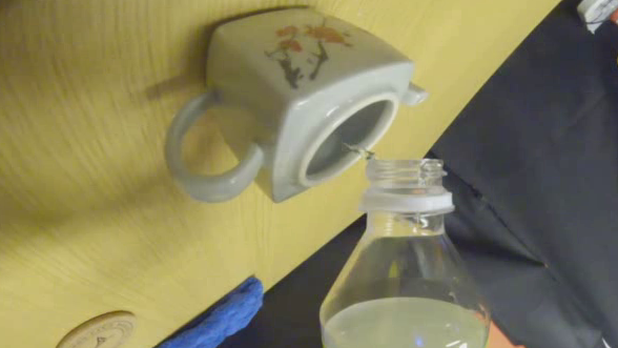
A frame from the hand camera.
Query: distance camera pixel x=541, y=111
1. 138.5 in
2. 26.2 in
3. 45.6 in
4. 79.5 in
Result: 2
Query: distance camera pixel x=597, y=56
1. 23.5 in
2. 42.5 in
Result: 1
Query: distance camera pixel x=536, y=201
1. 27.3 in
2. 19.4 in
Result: 1
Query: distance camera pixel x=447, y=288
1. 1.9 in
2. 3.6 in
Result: 2
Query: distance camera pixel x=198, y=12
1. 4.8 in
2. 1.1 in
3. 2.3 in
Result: 1
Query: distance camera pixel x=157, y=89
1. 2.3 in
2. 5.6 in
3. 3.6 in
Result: 2
